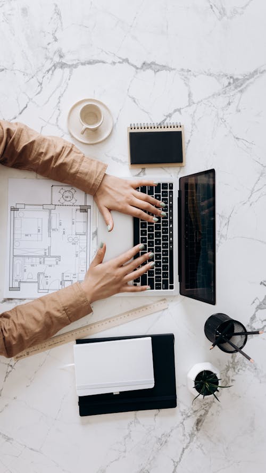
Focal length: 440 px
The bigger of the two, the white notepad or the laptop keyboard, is the laptop keyboard.
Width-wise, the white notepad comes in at 5 inches.
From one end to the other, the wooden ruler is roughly 17 inches.
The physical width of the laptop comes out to 12 inches.
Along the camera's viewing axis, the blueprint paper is 45 inches out.
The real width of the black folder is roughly 9 inches.
